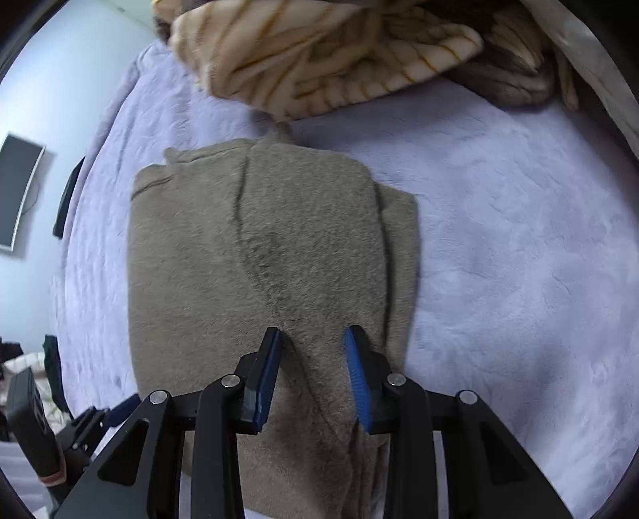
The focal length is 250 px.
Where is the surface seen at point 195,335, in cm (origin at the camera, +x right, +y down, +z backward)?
(-7.5, 3.8, -13.6)

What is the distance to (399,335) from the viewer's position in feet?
0.408

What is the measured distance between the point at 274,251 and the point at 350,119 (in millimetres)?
126

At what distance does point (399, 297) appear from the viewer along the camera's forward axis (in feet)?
0.414

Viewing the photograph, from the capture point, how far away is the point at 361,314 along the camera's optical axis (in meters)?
0.119

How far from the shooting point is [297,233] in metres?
0.124

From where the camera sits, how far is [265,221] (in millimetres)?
127

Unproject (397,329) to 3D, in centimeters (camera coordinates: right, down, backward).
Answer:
(4.4, 3.0, -12.5)

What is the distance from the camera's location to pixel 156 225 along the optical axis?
6.53 inches

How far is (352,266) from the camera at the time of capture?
4.79 inches

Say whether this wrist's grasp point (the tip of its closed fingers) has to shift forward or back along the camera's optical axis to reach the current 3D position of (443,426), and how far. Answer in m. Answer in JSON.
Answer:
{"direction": "back", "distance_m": 0.066}

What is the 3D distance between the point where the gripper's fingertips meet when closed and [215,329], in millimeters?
60

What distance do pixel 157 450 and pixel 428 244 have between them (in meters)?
0.155

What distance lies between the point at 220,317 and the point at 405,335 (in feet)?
0.344

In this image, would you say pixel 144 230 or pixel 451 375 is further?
pixel 144 230

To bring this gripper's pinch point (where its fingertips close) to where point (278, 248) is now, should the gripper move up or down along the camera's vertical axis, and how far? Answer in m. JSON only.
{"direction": "up", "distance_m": 0.049}

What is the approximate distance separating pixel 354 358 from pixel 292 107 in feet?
0.609

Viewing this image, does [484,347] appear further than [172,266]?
No

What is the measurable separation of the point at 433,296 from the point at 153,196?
230 millimetres

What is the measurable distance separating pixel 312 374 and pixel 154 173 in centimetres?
21.9

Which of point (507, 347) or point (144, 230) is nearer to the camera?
point (507, 347)

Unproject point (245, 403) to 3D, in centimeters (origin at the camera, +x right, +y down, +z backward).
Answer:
(-2.3, 4.2, -7.0)

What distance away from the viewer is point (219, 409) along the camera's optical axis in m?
0.062

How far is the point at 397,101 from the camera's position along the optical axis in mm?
147

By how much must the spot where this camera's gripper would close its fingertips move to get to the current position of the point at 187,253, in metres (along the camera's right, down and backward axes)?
(-0.087, -0.050, -0.019)
